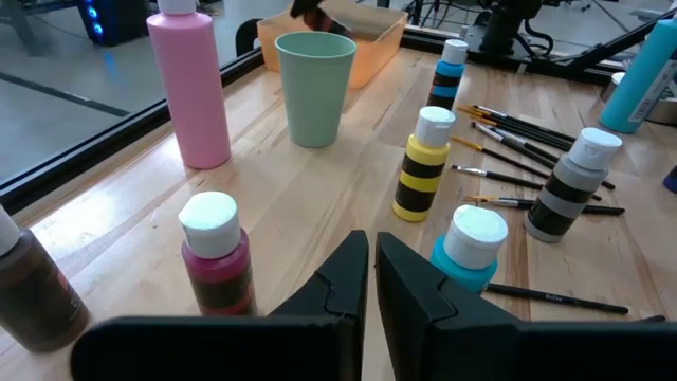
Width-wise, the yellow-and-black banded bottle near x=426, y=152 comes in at 3.2 centimeters.
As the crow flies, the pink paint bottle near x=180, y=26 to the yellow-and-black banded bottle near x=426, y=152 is 21.5 centimeters.
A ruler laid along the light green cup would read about 12.5 centimeters.
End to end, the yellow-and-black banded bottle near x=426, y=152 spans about 10.1 centimeters.
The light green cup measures 6.6 centimeters across.
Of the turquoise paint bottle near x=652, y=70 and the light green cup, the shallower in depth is the light green cup.
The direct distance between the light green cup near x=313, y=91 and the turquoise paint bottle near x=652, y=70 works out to 43.9 centimeters.
